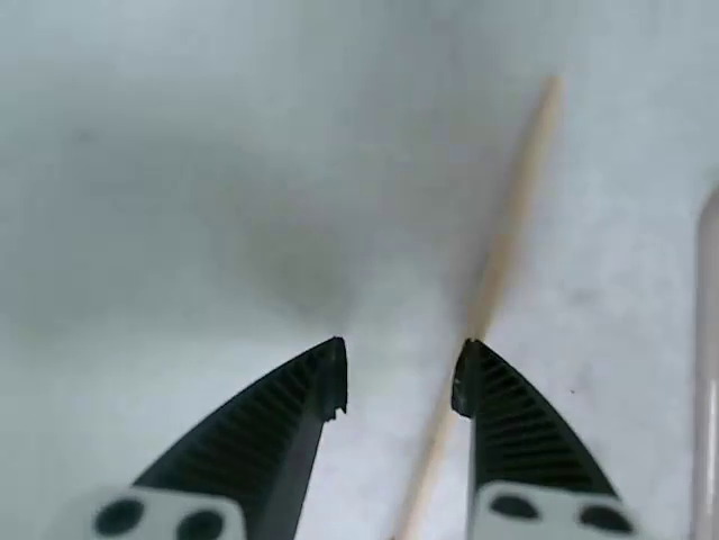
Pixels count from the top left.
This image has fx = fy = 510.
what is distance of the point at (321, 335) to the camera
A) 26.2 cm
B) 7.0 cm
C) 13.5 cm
C)
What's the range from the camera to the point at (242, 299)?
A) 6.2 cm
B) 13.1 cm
B)
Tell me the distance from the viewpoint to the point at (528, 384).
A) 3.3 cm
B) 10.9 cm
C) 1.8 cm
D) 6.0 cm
B)
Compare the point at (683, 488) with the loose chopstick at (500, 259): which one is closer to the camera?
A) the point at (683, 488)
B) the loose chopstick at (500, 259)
B)
